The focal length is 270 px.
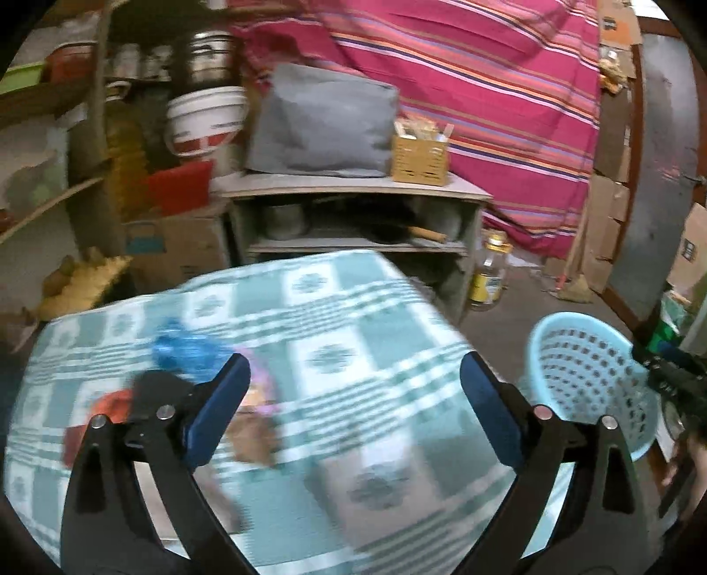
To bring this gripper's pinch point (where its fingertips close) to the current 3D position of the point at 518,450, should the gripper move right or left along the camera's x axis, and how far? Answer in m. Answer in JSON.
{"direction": "right", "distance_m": 0.047}

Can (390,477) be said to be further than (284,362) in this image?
No

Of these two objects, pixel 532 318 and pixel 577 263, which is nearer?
pixel 532 318

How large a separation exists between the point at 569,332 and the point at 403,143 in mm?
609

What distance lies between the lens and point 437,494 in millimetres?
161

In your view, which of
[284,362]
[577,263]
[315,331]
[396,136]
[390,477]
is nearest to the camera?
[390,477]

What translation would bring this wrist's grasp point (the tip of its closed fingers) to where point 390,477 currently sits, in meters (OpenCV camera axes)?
(0.030, 0.124, 0.047)

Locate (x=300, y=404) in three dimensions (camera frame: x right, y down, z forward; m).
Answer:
(-0.051, 0.118, 0.241)

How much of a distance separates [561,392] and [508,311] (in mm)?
848

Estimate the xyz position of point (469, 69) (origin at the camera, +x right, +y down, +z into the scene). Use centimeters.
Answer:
(47.0, -85.9, 78.2)

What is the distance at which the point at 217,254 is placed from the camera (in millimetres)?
627

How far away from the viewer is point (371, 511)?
15.3 cm

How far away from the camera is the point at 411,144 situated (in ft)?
2.199

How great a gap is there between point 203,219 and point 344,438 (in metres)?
0.599

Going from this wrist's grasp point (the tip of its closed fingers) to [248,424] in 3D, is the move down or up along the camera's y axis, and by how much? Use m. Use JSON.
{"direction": "down", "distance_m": 0.077}

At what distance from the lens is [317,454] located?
0.197m

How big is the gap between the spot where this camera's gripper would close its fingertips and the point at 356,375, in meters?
0.154

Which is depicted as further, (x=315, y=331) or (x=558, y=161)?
(x=558, y=161)

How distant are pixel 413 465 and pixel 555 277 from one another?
5.355 ft

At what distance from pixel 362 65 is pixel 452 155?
508 mm

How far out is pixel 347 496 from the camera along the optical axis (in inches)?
6.49

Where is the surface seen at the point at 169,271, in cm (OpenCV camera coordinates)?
(-52.8, -2.9, 65.8)

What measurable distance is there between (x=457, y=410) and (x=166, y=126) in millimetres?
1163

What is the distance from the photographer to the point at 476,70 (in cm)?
78.2

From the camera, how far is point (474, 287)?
42.84 inches

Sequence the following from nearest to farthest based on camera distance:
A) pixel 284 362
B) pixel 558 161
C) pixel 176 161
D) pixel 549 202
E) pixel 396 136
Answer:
pixel 284 362 → pixel 396 136 → pixel 176 161 → pixel 558 161 → pixel 549 202

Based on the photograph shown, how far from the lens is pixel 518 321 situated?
3.485ft
